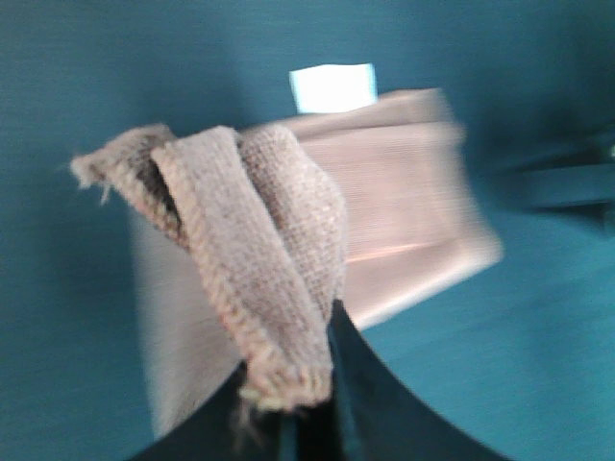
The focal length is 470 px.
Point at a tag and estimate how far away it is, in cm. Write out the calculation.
Location: (332, 85)
Endpoints: (332, 64), (334, 112)
Size in pixels = √((334 - 332)² + (112 - 64)²) = 48 px
True size ≈ 3.0 cm
Depth = focal length × true size / size in pixels = 470 × 3.0 / 48 = 29.4 cm
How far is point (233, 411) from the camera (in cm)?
7.1
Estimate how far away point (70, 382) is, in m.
0.236
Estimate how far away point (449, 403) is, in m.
0.312
